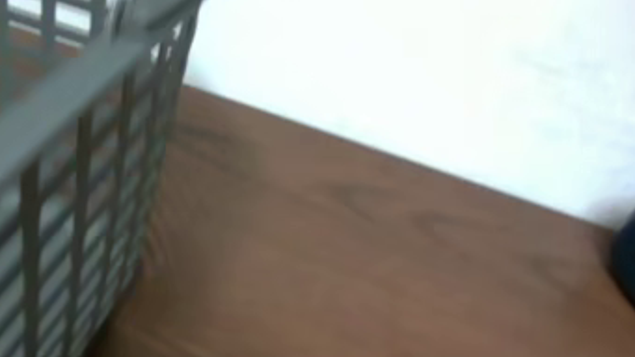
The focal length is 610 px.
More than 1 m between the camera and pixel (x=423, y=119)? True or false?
false
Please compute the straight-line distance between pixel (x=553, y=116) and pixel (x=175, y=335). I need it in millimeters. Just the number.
433
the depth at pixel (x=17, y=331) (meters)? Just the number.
0.23
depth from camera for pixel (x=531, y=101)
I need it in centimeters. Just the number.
64
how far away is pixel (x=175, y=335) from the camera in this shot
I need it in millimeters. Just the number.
437
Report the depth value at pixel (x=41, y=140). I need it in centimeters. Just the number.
15
